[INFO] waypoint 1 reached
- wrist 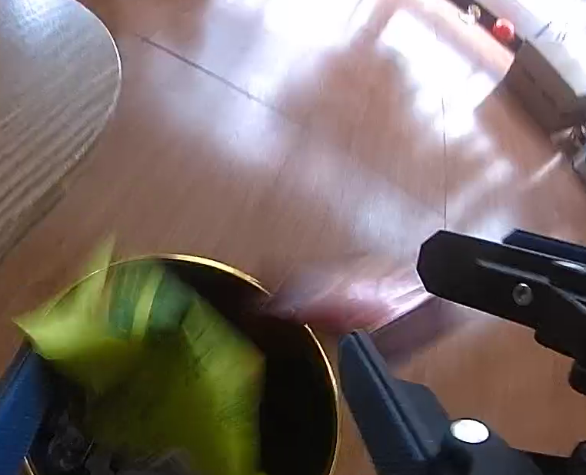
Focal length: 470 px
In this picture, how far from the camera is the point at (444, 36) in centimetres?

205.4 centimeters

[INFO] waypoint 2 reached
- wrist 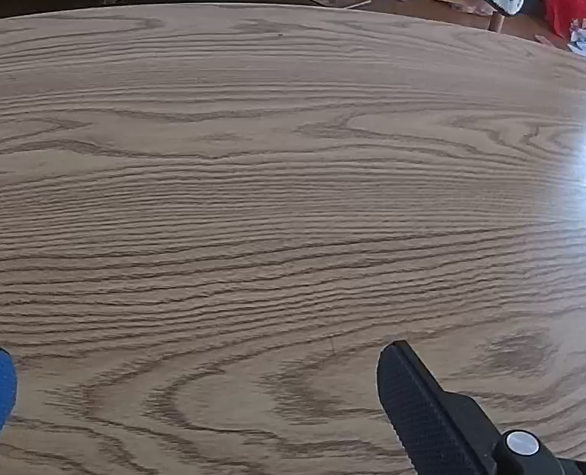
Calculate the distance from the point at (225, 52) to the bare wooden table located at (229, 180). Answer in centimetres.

14.4 centimeters

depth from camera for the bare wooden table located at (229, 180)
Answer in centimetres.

25.7 centimeters

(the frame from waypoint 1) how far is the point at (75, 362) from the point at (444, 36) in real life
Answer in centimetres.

232.8 centimeters

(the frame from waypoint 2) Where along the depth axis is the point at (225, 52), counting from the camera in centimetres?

34.6 centimeters

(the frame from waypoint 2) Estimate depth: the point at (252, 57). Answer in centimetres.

34.6 centimeters

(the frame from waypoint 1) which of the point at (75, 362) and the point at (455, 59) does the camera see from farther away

the point at (455, 59)

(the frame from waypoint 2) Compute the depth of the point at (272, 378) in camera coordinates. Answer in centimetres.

19.0 centimeters

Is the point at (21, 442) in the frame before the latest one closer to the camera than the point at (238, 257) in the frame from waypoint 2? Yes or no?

yes

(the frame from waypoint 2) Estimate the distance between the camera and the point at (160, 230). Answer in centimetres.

22.7 centimeters

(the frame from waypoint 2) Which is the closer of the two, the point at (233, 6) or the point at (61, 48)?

the point at (61, 48)

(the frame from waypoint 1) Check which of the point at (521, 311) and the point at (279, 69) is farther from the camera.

the point at (279, 69)

